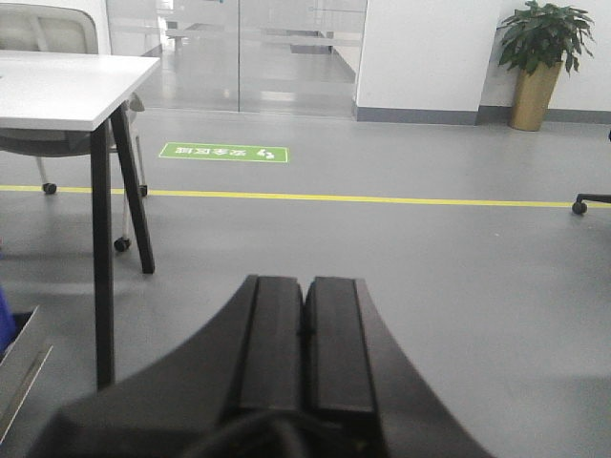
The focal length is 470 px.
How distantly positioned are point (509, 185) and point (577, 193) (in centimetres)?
35.1

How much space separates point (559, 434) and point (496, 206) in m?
1.416

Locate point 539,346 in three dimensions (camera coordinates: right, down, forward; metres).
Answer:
(0.743, 0.428, 1.448)

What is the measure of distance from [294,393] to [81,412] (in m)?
0.034

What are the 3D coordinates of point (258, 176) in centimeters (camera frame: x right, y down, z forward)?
(-21.2, -17.4, 263.1)

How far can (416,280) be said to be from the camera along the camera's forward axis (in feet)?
5.735

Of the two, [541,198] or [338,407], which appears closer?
[338,407]

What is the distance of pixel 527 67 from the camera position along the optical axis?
11.756 feet

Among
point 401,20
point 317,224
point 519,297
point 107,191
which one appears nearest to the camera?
point 107,191

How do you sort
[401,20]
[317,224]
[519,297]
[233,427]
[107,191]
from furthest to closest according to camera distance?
1. [401,20]
2. [317,224]
3. [519,297]
4. [107,191]
5. [233,427]

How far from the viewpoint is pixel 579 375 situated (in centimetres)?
134.3

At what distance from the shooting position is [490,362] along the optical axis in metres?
1.380

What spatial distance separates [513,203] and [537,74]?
171.9cm

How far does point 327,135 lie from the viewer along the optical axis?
11.205 ft

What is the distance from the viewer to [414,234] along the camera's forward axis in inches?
81.89

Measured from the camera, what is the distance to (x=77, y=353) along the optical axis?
1.331 metres

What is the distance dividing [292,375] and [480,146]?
352.0 cm

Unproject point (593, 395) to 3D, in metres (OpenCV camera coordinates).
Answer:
(0.802, 0.510, 1.276)

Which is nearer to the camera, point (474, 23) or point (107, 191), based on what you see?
point (107, 191)

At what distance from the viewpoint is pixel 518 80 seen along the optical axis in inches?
149.24

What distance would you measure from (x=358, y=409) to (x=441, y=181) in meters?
2.733

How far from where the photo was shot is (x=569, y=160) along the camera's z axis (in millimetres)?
3109

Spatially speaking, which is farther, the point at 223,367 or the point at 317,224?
the point at 317,224
